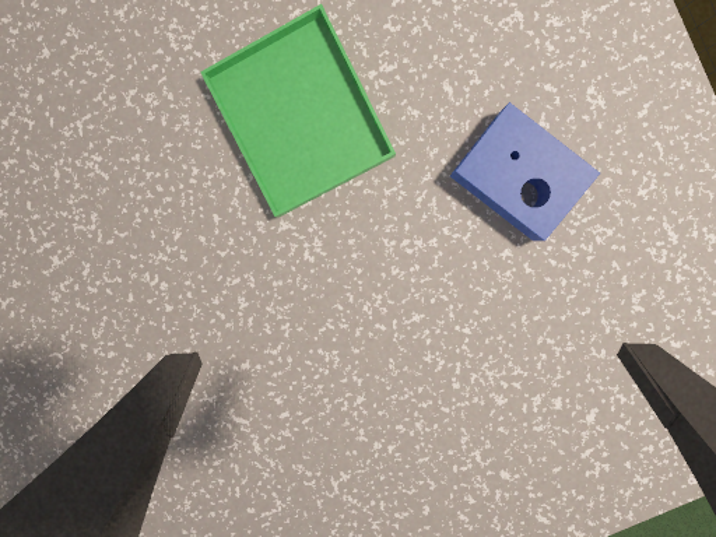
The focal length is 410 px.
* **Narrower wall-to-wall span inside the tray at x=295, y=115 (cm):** 11.6
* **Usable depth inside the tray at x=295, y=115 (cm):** 1.2
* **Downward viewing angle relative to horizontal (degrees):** 85
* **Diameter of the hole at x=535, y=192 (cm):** 2.5
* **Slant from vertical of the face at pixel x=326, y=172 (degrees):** 90
